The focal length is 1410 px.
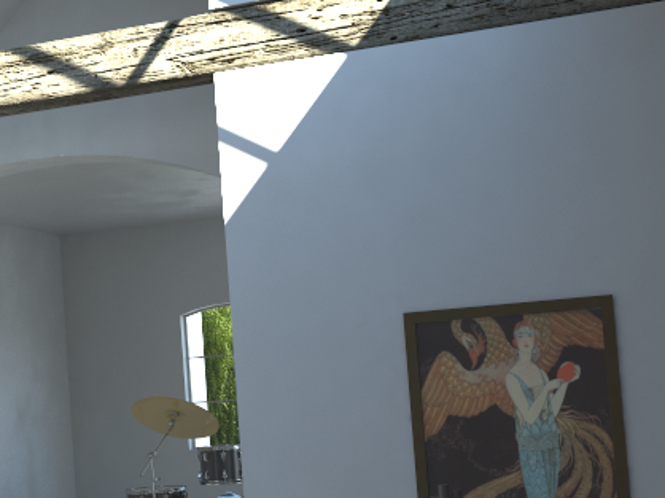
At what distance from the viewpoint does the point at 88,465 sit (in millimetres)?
12451

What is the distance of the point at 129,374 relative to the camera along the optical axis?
12.4 m

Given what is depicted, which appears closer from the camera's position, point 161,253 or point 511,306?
point 511,306

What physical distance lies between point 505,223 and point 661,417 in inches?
34.0

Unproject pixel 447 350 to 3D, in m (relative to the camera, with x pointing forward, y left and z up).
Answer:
(5.22, -0.41, -0.37)

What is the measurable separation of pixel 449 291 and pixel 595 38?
1.03 metres

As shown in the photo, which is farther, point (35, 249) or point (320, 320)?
point (35, 249)

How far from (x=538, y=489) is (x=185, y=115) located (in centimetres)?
278

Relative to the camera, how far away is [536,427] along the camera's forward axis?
5114mm

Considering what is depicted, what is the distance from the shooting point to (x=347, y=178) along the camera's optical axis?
212 inches

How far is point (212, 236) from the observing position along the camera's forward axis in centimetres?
1233

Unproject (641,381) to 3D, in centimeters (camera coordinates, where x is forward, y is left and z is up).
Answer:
(505, -106, -46)

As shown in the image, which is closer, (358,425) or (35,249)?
(358,425)

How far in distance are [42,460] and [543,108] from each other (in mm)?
7764

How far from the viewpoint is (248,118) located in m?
5.49

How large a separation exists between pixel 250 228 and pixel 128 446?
7.30m

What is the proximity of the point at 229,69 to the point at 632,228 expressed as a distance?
5.37 ft

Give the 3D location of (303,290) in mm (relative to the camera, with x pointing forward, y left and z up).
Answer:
(5380, 113, -157)

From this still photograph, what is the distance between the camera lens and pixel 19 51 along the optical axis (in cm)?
579

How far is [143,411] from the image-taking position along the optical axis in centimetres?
966

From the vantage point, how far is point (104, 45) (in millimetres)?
5699
